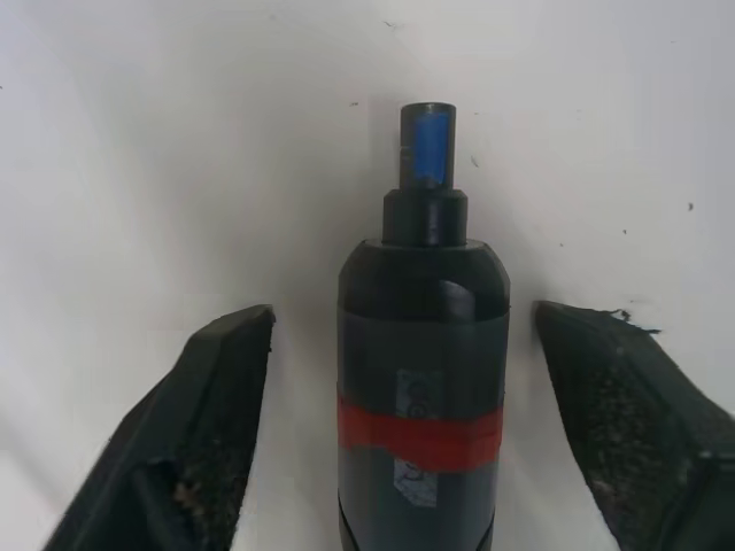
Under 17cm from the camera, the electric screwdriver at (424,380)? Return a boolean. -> true
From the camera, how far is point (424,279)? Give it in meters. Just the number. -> 0.078
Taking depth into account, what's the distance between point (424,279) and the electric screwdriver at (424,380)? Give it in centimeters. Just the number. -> 1.7
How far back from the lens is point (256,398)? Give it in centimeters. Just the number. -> 9.5
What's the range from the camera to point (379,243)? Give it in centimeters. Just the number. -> 9.1
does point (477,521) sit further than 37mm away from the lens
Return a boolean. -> true
